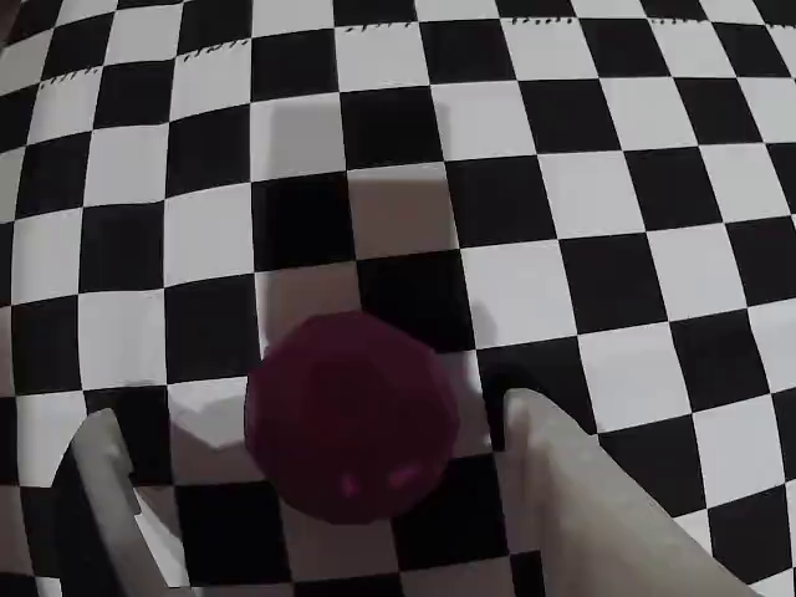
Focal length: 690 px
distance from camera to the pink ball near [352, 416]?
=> 0.096 meters or so.
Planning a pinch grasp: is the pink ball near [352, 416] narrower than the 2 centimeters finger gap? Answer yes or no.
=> No.
